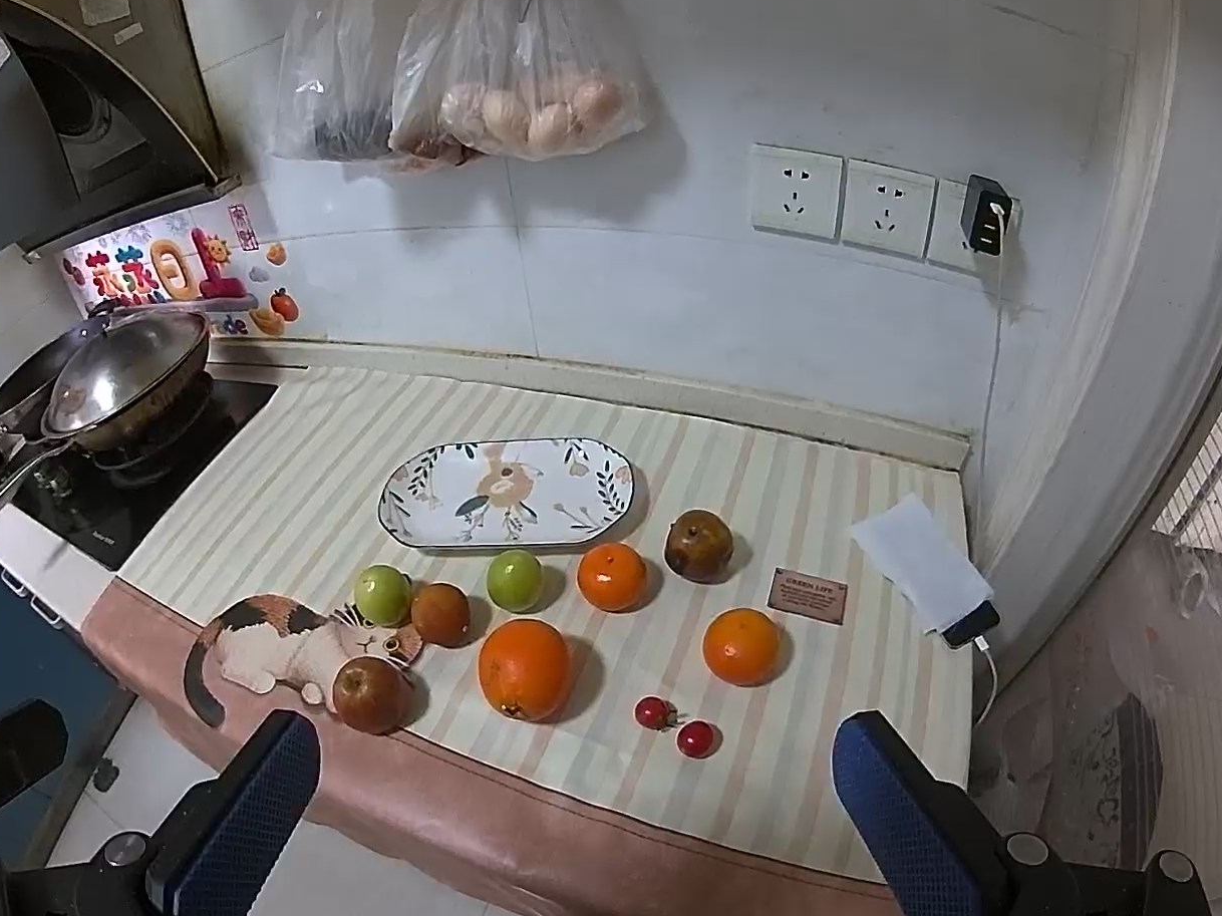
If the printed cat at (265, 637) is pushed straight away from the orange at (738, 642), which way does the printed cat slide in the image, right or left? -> left
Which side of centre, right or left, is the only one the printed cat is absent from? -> right
